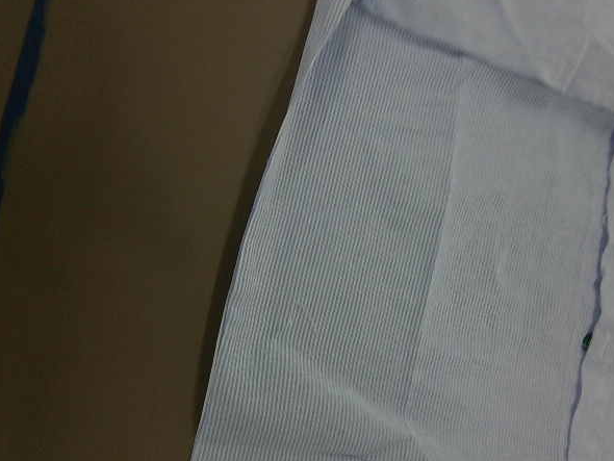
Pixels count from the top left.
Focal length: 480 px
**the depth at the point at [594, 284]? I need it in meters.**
0.317 meters

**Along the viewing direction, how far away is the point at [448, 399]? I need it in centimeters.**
27.0 centimeters

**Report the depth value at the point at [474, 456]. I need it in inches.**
11.0 inches

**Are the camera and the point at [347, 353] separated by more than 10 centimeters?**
yep

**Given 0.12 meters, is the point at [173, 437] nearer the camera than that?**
nope

